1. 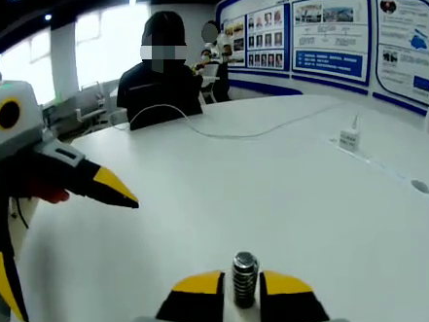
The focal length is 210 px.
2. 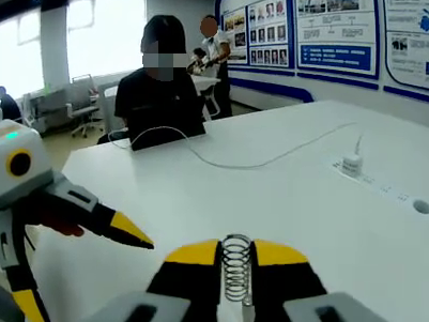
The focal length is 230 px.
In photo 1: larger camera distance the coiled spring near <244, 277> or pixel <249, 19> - Pixel <249, 19>
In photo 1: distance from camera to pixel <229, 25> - 3.56 m
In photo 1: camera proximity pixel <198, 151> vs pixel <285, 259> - Pixel <285, 259>
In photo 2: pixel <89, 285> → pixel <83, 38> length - 4.64 m
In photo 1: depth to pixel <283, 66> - 2.67 m
